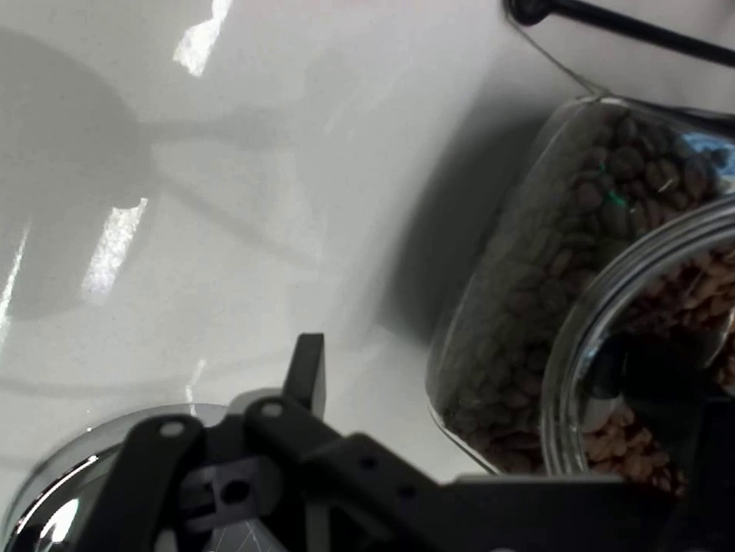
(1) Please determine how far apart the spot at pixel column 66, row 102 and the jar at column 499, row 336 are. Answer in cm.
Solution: 15.6 centimetres
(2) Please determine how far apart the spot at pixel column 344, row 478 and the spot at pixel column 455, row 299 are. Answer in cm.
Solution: 14.6 centimetres
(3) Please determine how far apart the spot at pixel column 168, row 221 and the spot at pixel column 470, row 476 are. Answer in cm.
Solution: 15.0 centimetres
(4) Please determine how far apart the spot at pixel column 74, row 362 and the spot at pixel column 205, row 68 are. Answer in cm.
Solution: 11.8 centimetres
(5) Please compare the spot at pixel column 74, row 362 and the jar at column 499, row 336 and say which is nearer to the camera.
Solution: The jar at column 499, row 336
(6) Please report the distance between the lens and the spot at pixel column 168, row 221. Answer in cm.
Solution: 20.4 centimetres
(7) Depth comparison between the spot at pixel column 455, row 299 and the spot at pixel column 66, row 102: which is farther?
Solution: The spot at pixel column 455, row 299
